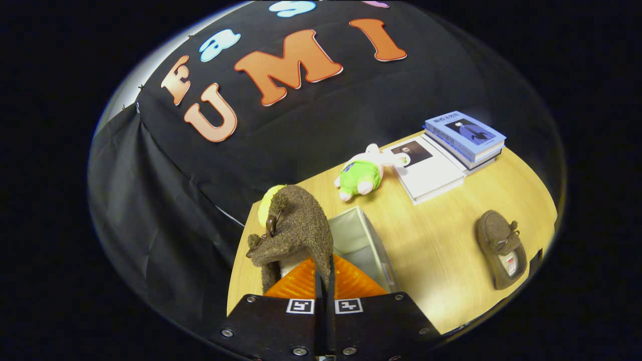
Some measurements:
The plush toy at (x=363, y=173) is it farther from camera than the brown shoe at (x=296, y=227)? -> yes
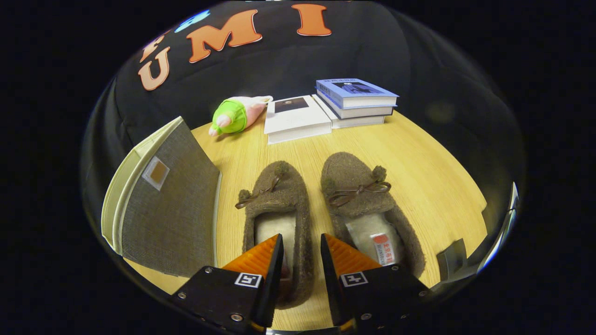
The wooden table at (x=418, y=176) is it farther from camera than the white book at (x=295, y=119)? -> no
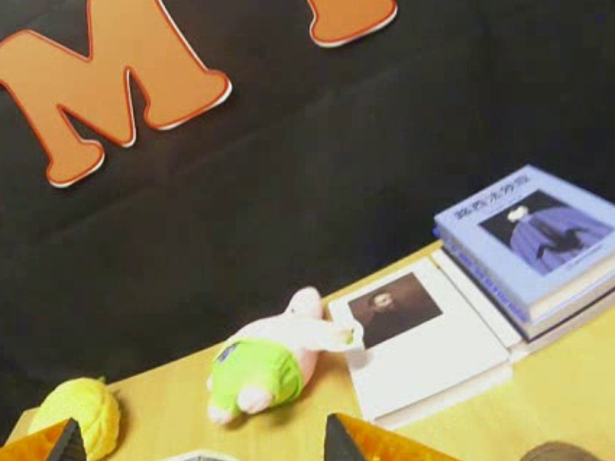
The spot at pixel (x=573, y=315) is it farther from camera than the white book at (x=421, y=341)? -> no
